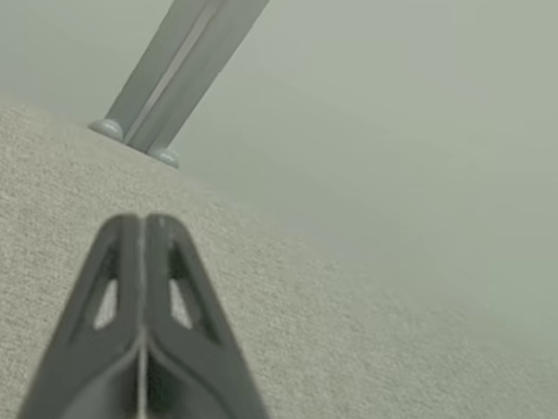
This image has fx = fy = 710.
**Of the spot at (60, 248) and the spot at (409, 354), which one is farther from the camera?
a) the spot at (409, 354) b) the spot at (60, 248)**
a)

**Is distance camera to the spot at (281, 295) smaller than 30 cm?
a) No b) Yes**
a)

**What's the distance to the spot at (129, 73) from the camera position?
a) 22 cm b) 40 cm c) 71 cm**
c)

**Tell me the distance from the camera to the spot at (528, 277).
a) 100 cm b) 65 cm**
a)

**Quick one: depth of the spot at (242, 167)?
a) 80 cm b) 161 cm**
a)

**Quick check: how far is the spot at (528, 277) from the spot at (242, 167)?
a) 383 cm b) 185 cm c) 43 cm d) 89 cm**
c)

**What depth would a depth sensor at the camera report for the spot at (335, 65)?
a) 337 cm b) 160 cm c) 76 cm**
c)

